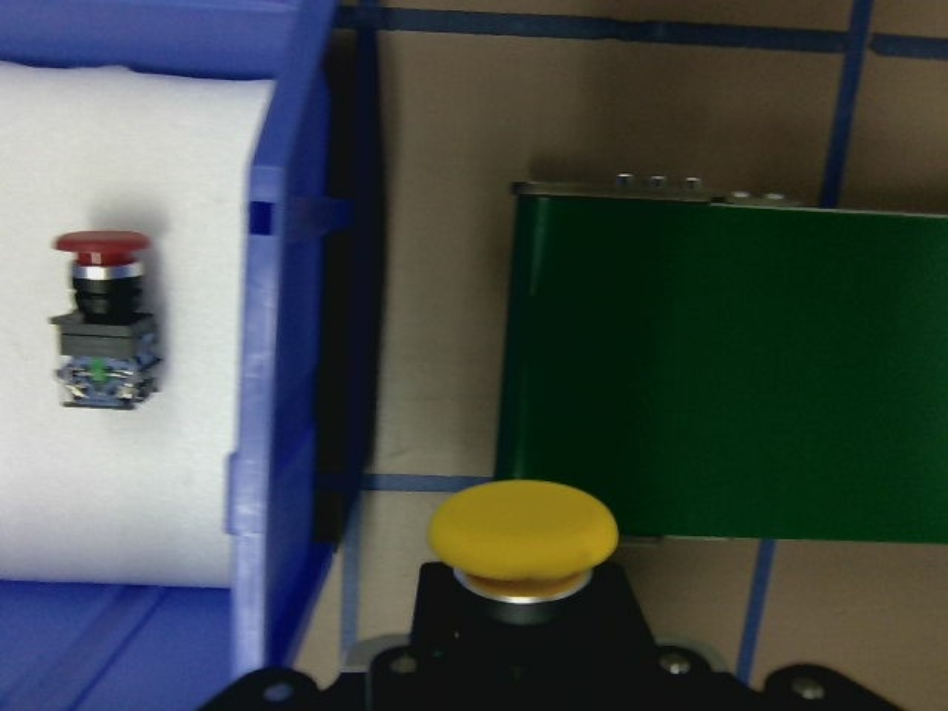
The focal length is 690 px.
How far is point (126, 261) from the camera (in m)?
0.30
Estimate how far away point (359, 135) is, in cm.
34.2
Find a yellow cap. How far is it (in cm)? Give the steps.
Pixel: (519, 529)
Edges: (428, 530), (616, 530)
Size in the image = 616 - 428 = 188 px
Actual size: about 4.0 cm
Distance = focal length * actual size / size in the image = 690 * 4.0 / 188 = 14.7 cm
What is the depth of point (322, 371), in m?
0.37
